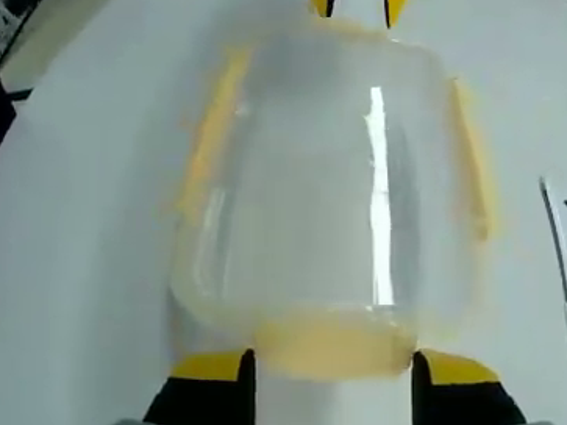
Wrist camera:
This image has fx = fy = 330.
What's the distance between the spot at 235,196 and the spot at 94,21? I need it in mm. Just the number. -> 391
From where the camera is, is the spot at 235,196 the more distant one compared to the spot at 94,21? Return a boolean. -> False
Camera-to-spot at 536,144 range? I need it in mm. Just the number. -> 273
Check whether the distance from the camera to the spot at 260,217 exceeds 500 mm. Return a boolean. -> False
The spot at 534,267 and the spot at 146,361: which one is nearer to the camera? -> spot at 146,361
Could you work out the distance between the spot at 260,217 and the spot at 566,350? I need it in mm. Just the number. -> 269
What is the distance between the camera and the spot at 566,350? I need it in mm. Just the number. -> 175
